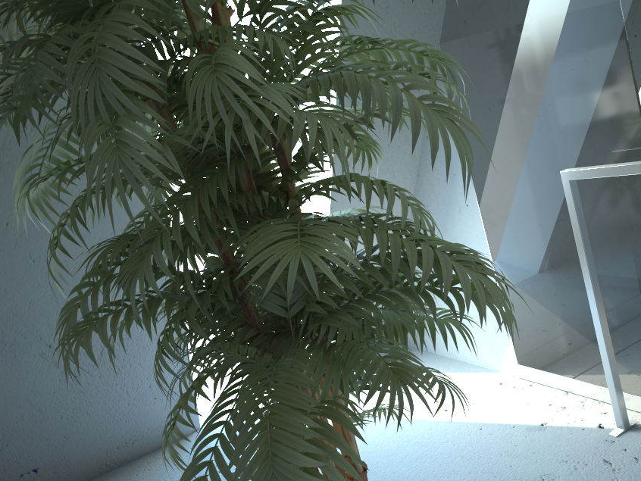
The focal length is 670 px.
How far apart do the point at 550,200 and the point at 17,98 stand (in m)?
1.72

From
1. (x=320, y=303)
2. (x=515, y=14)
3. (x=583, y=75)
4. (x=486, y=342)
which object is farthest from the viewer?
(x=486, y=342)

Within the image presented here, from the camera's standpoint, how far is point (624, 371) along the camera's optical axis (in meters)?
2.19

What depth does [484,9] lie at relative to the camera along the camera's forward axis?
7.36 ft

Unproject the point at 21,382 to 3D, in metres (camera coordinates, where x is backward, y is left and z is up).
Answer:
(-2.43, 1.07, -0.51)

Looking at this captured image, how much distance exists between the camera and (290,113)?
2.90 ft

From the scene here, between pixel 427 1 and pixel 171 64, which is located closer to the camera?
pixel 171 64

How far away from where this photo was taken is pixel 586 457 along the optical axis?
2.02 metres

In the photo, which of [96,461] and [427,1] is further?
[96,461]

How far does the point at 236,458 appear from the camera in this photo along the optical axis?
949mm

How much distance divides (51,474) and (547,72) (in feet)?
8.13

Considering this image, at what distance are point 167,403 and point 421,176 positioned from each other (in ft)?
4.85

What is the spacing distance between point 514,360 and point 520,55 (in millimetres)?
1224

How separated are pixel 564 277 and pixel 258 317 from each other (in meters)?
1.37

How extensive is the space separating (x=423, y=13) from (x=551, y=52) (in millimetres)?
533

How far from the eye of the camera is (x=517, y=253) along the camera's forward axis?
248cm

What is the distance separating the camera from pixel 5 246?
208cm

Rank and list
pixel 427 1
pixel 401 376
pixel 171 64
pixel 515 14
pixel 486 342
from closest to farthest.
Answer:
1. pixel 401 376
2. pixel 171 64
3. pixel 515 14
4. pixel 427 1
5. pixel 486 342

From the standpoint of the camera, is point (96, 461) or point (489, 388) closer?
point (489, 388)

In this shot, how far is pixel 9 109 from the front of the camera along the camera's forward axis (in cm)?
107

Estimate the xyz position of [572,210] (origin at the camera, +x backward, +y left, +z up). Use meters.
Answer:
(-2.00, -0.76, 0.09)

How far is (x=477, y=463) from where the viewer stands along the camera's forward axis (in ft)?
7.14

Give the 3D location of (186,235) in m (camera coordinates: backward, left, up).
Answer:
(-1.17, 0.23, 0.01)
